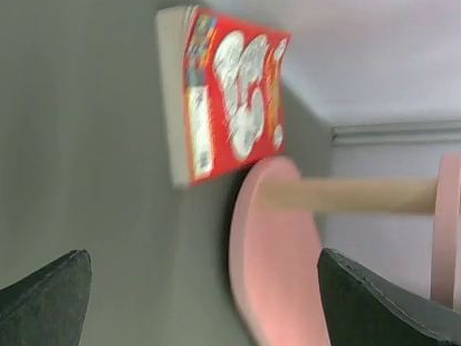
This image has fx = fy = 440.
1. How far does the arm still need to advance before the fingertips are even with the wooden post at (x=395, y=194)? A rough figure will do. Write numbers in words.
one hundred seventy-two millimetres
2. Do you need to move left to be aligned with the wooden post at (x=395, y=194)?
no
